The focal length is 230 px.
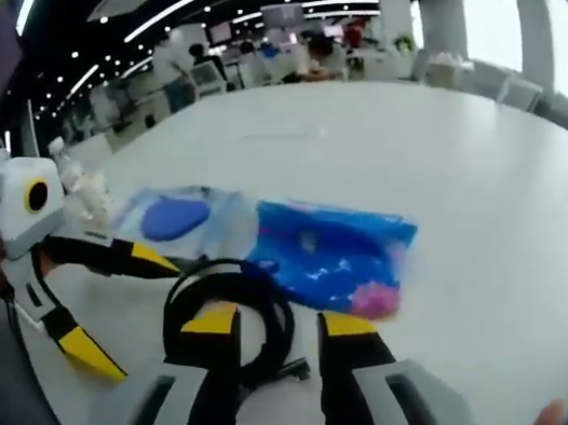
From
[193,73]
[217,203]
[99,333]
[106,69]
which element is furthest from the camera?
[106,69]

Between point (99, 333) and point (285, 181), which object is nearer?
point (99, 333)

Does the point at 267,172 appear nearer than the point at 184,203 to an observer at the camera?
No

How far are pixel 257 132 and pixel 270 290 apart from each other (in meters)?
0.383

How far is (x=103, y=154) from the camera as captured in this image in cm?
158.0

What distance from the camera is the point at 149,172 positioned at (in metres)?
0.432

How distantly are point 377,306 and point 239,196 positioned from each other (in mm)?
174

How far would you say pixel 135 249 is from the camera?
16.8 cm

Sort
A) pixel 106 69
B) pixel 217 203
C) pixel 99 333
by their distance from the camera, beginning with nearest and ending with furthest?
pixel 99 333
pixel 217 203
pixel 106 69

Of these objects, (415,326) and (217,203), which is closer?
(415,326)

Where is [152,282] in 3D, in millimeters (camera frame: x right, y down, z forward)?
(-136, 73, 203)

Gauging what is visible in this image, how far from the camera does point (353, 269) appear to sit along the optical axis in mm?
167

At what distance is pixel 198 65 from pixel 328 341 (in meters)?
3.066

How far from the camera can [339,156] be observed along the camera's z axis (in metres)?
0.330

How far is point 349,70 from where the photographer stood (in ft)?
7.990

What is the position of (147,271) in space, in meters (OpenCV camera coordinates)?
(-0.117, 0.051, 0.168)

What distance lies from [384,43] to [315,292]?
5842 mm

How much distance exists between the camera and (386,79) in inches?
88.72

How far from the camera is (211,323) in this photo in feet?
0.284

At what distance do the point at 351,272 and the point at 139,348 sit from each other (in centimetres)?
19.3

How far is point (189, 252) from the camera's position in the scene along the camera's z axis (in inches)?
8.60

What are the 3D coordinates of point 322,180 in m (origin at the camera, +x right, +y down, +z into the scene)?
(0.049, -0.041, 0.288)

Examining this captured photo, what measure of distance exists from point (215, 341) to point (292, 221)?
125 millimetres
